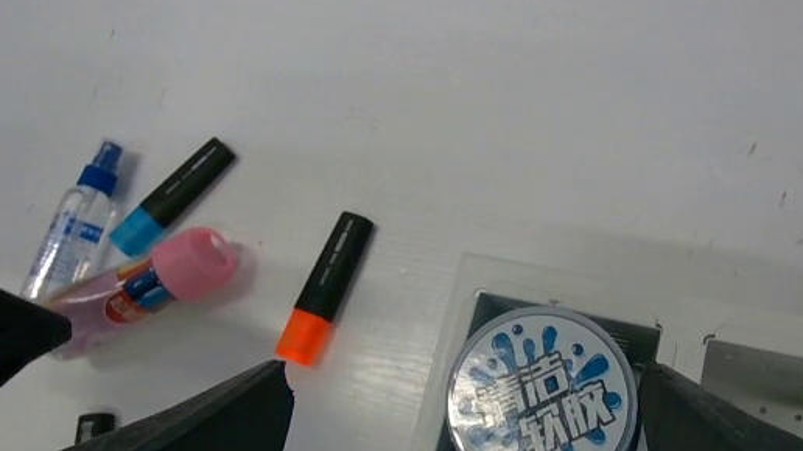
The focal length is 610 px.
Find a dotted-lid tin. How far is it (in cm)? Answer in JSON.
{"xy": [543, 403], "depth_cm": 20.0}
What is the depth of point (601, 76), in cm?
40.8
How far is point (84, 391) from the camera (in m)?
0.420
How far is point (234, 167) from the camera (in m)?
0.444
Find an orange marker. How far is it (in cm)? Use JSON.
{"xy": [305, 338], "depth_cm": 38.5}
